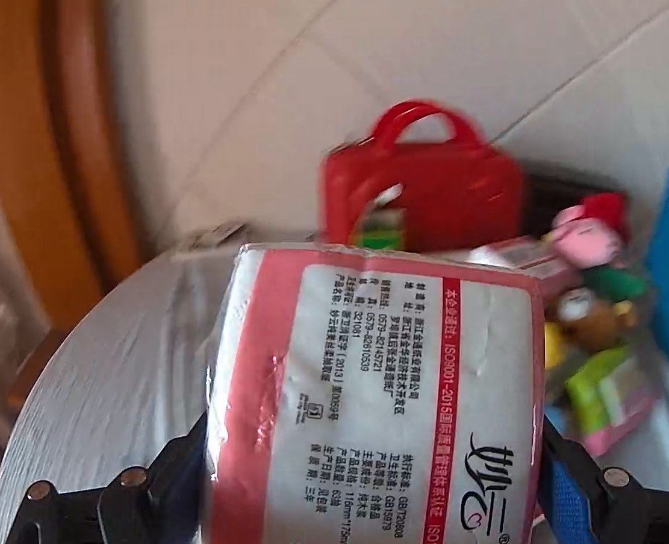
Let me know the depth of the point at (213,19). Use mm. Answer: 571 millimeters
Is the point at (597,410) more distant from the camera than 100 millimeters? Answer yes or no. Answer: yes
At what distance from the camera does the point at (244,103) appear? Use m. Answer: 0.668 meters
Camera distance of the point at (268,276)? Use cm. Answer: 9.3 centimeters
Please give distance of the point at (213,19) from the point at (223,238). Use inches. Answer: 18.1 inches
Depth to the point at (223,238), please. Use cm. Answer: 75.7 centimeters
